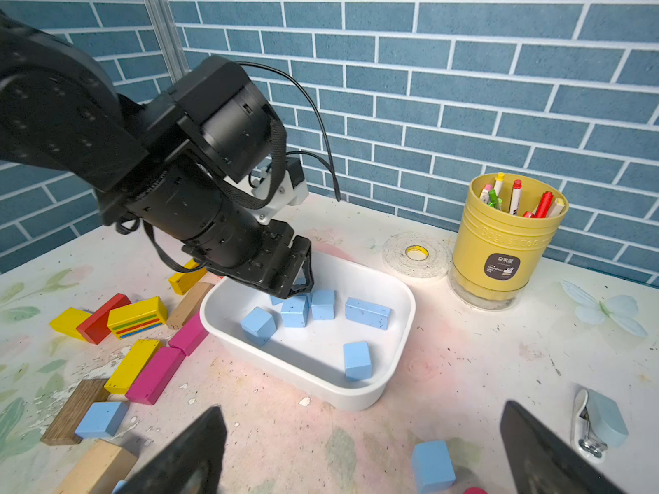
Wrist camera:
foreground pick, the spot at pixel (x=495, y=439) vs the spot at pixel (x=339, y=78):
the spot at pixel (x=495, y=439)
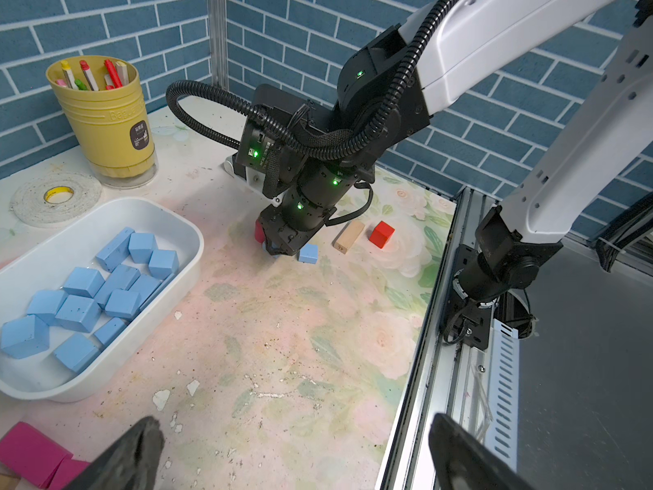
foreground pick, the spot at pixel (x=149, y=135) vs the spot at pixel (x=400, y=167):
the spot at pixel (x=149, y=135)
